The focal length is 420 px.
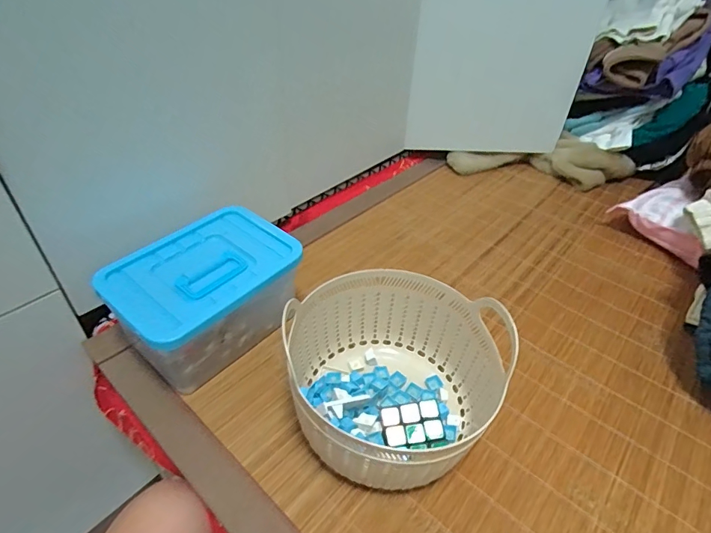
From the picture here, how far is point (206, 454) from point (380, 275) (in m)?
0.289

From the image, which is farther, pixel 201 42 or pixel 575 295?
pixel 575 295

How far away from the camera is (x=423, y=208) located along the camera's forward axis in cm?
86.6

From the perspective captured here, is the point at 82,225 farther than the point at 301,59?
No

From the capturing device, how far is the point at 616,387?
569mm

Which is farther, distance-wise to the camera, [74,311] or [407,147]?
[407,147]

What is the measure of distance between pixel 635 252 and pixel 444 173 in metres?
0.425

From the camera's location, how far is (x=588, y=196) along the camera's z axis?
0.949 metres

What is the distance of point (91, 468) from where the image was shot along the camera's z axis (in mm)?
702

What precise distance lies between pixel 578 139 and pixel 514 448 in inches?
31.74

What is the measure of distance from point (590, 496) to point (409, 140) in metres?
0.797

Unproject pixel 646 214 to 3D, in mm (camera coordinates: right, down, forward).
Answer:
(553, -99, 805)

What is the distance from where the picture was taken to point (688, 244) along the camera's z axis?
76.4 cm

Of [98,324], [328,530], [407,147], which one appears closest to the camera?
[328,530]

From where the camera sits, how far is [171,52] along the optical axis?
0.454 m

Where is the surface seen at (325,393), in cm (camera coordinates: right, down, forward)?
(-3.7, 15.5, 51.5)

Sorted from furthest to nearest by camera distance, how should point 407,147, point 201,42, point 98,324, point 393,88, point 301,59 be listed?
point 407,147 > point 393,88 > point 301,59 > point 98,324 > point 201,42

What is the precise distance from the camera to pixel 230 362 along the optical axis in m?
0.571

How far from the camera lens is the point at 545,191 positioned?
967mm

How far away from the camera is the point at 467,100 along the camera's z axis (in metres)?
0.996

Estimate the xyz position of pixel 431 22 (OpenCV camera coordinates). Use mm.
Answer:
(158, -506, 879)

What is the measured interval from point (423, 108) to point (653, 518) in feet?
2.779

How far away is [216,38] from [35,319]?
0.421 metres
